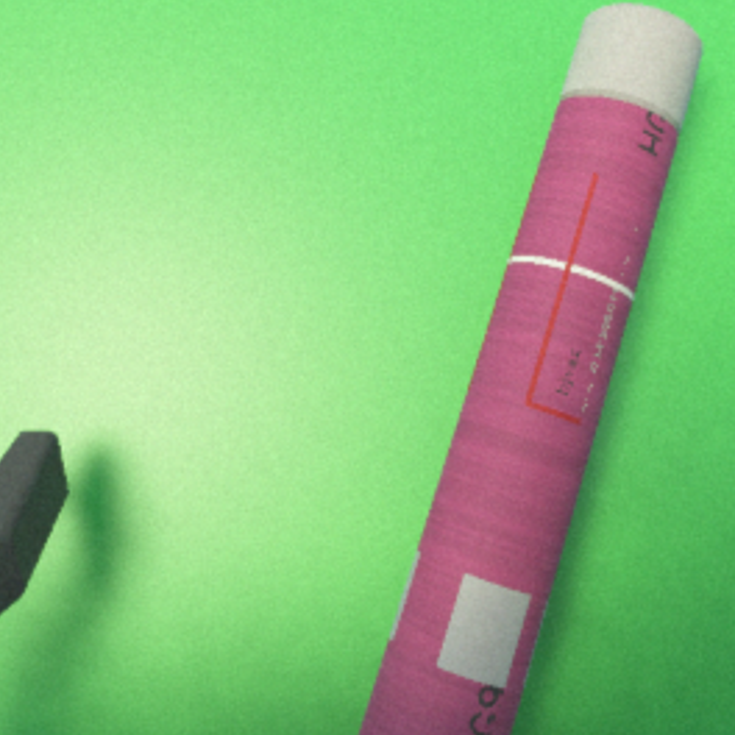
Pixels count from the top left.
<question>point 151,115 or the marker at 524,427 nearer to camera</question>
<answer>The marker at 524,427.</answer>
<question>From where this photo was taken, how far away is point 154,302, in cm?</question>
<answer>~13.0 cm.</answer>
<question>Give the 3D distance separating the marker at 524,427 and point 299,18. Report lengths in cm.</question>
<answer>~6.5 cm.</answer>
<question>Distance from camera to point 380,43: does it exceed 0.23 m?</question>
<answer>No.</answer>
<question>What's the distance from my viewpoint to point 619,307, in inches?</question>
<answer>~4.5 in.</answer>
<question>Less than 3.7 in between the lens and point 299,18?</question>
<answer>No.</answer>
